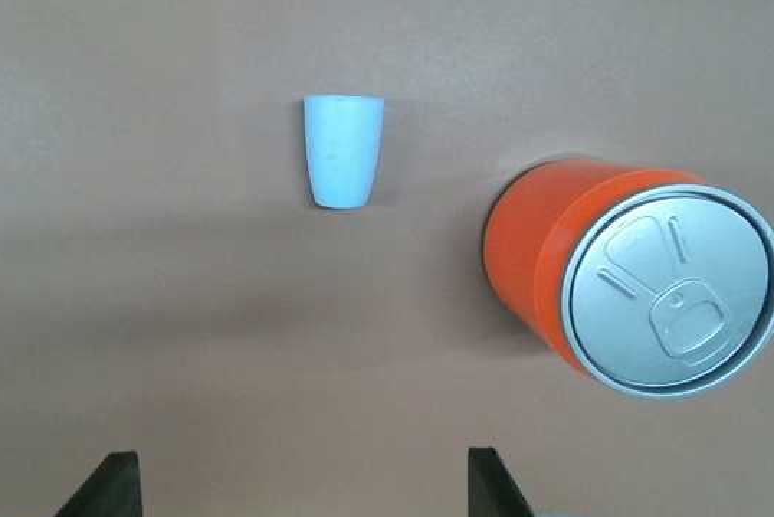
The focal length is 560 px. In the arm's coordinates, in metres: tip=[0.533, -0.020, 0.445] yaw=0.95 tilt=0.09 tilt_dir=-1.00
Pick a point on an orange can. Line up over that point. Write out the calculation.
Orange can: pixel (646, 272)
Spot straight below the gripper: (341, 227)
Gap right in the picture ≈ 0.227 m
Gap up in the picture ≈ -0.004 m
Picture right, in the arm's axes = (cos(yaw), sin(yaw)) = (cos(0.95), sin(0.95)) = (0.582, 0.813)
Picture up, in the arm's axes = (-sin(yaw), cos(yaw)) = (-0.813, 0.582)
Move = gap right * picture right + gap up * picture up = 0.227 * (0.582, 0.813) + (-0.004) * (-0.813, 0.582) = (0.135, 0.182) m
Goal = tip + move = (0.533, -0.020) + (0.135, 0.182) = (0.668, 0.162) m
Distance to move = sqrt(0.135^2 + 0.182^2) = 0.227 m
Lined up before the move (within 0.02 m)? 0.227 >= 0.02, so no
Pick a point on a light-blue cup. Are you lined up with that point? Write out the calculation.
Light-blue cup: pixel (343, 123)
Spot straight below the gripper: (341, 227)
Gap right in the picture ≈ 0.005 m
Gap up in the picture ≈ 0.108 m
Picture right, in the arm's axes = (cos(yaw), sin(yaw)) = (cos(0.95), sin(0.95)) = (0.582, 0.813)
Picture up, in the arm's axes = (-sin(yaw), cos(yaw)) = (-0.813, 0.582)
Move = gap right * picture right + gap up * picture up = 0.005 * (0.582, 0.813) + 0.108 * (-0.813, 0.582) = (-0.085, 0.067) m
Goal = tip + move = (0.533, -0.020) + (-0.085, 0.067) = (0.448, 0.047) m
Distance to move = sqrt((-0.085)^2 + 0.067^2) = 0.108 m
Lined up (within 0.02 m)? 0.108 >= 0.02, so no
